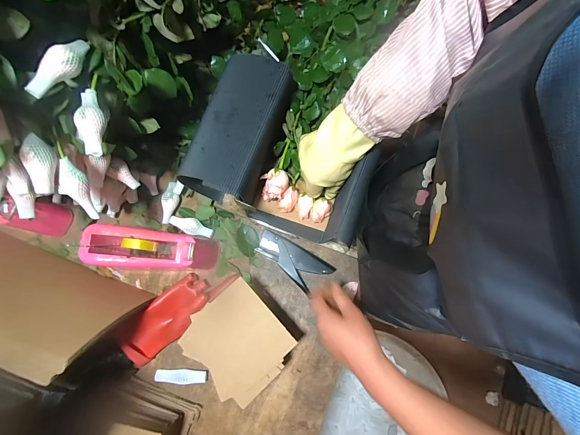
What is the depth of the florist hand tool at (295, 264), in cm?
55.9
